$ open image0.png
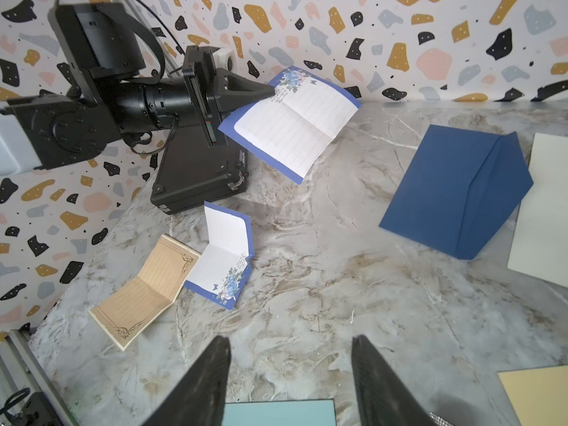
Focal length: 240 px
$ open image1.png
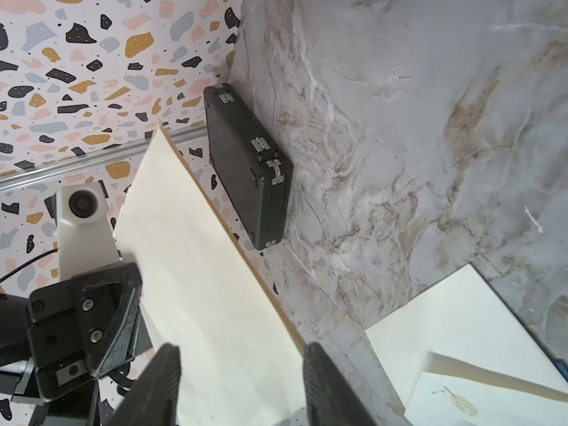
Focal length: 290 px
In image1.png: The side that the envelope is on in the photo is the left.
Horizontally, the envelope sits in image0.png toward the right.
